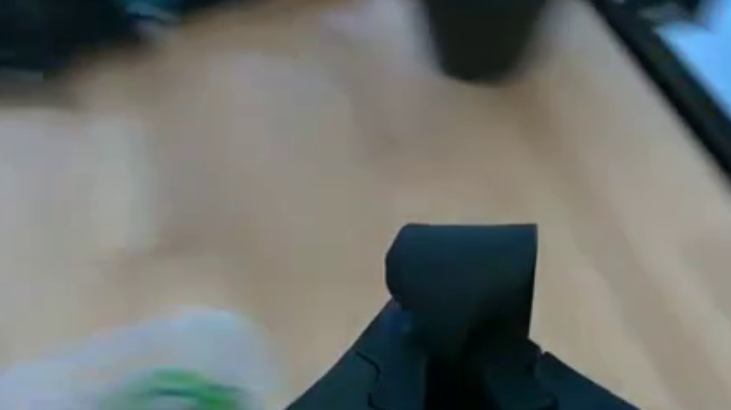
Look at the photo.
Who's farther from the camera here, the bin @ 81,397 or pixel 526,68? In this photo, of the bin @ 81,397 and pixel 526,68, the more distant one is pixel 526,68.
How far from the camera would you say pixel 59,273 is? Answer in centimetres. In camera coordinates, pixel 59,273 has a depth of 32.8 centimetres.
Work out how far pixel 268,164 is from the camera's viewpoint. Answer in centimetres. The z-distance from the camera to pixel 268,164 is 34.9 centimetres.
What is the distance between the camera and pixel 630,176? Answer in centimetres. Pixel 630,176 has a depth from the camera of 31.3 centimetres.
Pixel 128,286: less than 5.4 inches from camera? nope
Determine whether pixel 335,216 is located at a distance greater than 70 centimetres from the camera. nope
